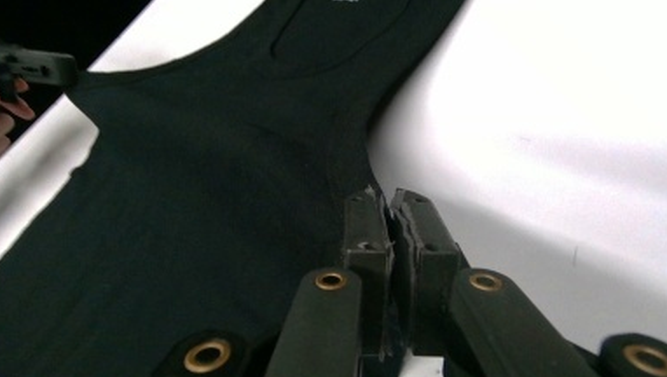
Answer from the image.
Along the camera's viewing axis, the spot at x=21, y=220 is three hundred sixty-nine millimetres out.
Between the spot at x=248, y=135 and the spot at x=564, y=110, the one lying at greater depth is the spot at x=248, y=135.
The segment joining the spot at x=564, y=110 and the spot at x=453, y=117 has a length of forty-seven millimetres.
